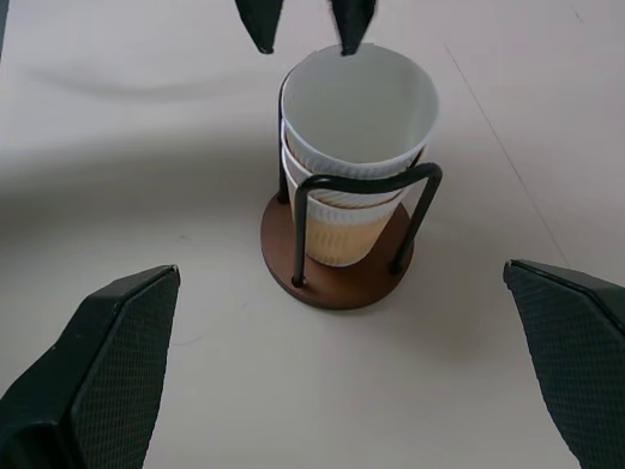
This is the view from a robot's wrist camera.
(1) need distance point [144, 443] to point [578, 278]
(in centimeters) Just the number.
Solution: 8
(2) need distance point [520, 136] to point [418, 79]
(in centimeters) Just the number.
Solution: 18
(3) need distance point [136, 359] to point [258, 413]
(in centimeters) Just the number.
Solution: 20
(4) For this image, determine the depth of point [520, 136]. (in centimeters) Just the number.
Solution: 37
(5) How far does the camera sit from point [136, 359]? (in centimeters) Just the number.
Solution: 8
